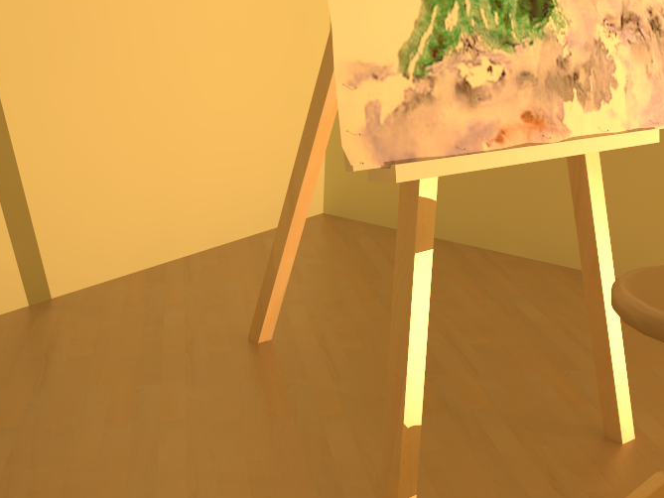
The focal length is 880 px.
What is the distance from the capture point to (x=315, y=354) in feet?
8.28

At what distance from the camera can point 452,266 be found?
336 centimetres

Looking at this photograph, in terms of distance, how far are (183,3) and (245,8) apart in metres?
0.33

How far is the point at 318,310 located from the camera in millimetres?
2864

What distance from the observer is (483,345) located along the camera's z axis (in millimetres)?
2637

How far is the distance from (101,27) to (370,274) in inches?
49.7

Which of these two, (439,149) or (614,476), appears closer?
(439,149)

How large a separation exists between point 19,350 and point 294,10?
183cm

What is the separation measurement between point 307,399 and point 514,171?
159 cm

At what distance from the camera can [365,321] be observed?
278cm

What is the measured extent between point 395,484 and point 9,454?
0.89m

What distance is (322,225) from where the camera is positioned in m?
3.84

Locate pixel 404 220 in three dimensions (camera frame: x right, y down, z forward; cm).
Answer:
(13, -5, 163)

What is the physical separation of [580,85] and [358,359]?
41.2 inches

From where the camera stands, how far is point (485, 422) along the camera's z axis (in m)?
2.18

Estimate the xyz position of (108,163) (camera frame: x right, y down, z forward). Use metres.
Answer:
(-0.75, -0.29, 2.95)

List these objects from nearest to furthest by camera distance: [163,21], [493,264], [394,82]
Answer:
[394,82] → [163,21] → [493,264]

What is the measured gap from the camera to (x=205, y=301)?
2901 millimetres

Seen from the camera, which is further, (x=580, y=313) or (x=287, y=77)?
(x=287, y=77)

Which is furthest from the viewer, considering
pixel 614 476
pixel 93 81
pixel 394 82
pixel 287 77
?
pixel 287 77

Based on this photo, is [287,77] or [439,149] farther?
[287,77]

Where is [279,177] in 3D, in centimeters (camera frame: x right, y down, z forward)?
(-22, -30, 373)

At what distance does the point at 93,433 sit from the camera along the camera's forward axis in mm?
2044
